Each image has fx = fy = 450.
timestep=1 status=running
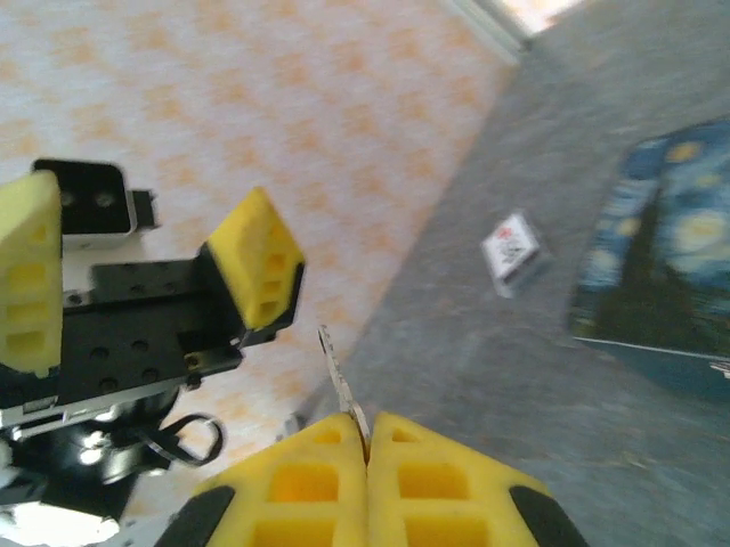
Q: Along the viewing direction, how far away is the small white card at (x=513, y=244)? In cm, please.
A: Around 43.5 centimeters.
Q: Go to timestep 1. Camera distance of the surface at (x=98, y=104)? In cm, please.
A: Around 59.5 centimeters.
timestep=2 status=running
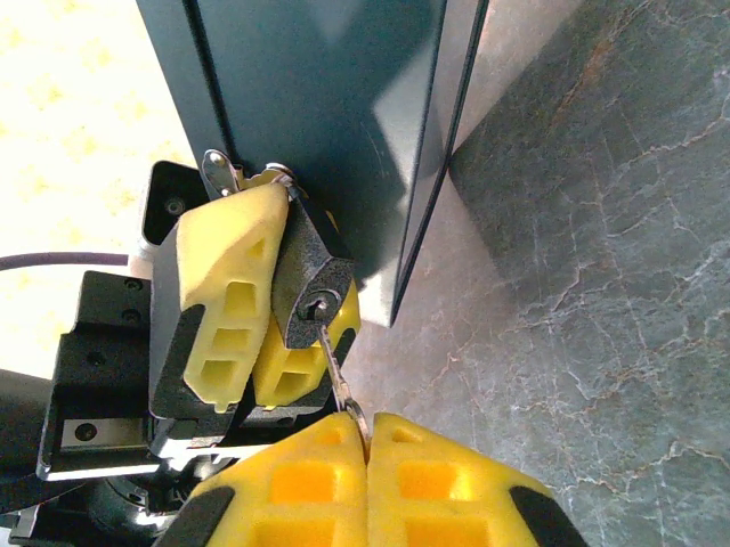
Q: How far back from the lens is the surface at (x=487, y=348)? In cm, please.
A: Around 20.0 centimeters.
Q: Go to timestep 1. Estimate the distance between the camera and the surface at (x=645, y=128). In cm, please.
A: Around 37.7 centimeters.
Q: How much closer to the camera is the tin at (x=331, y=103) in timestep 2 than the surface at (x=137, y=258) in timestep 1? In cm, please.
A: 13.9 centimeters.
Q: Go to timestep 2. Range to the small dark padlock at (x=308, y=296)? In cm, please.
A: Around 11.4 centimeters.
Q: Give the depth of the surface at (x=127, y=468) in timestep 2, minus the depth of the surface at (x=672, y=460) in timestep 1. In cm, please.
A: -9.2 centimeters.
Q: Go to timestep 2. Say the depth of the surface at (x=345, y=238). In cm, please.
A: Around 15.0 centimeters.
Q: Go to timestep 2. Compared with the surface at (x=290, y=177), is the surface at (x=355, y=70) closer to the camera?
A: Yes.
